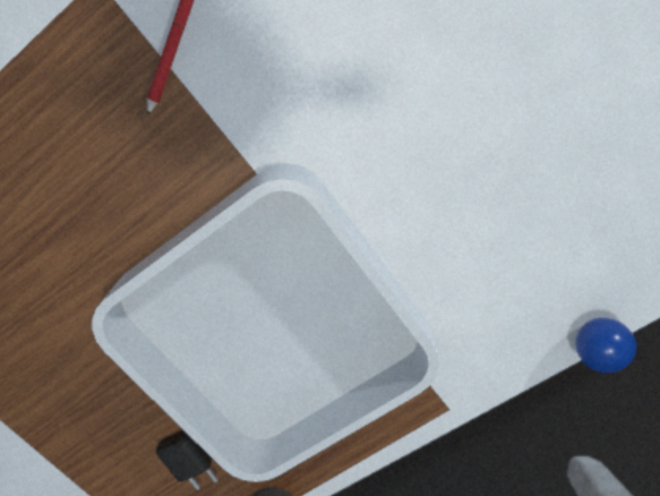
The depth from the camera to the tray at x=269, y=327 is 0.465m.
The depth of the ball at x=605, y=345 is 0.433m.
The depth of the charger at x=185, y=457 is 0.490m.
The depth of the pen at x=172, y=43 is 0.379m.
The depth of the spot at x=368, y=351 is 0.474m.
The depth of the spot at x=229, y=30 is 0.385m.
